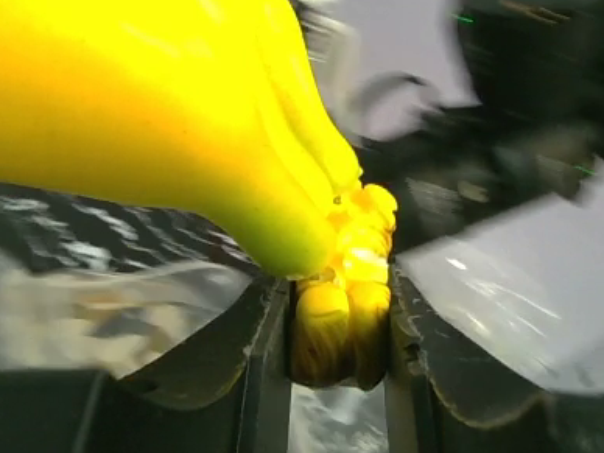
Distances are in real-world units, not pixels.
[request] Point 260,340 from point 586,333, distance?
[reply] Approximately 849 mm
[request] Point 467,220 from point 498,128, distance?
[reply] Approximately 45 mm
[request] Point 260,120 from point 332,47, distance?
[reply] Approximately 183 mm
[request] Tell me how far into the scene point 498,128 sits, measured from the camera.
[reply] Approximately 274 mm
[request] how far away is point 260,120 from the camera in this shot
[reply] Approximately 94 mm
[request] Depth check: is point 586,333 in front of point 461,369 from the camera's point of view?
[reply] No
